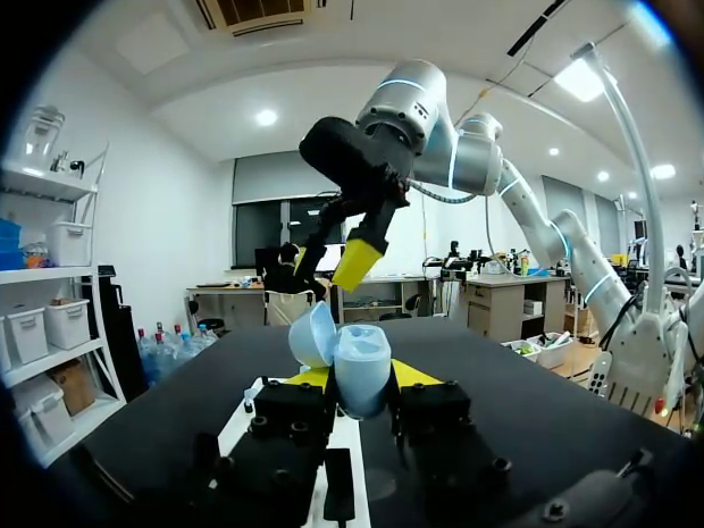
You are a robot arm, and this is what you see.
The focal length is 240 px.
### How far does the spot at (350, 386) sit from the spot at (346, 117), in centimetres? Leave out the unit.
264.3

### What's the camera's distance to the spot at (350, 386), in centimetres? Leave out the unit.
9.3

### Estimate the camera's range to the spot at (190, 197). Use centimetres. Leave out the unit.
231.6

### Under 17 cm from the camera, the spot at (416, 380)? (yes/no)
Yes.

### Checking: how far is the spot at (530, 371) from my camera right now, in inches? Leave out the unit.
11.1

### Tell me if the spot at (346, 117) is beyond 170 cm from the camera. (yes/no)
Yes.

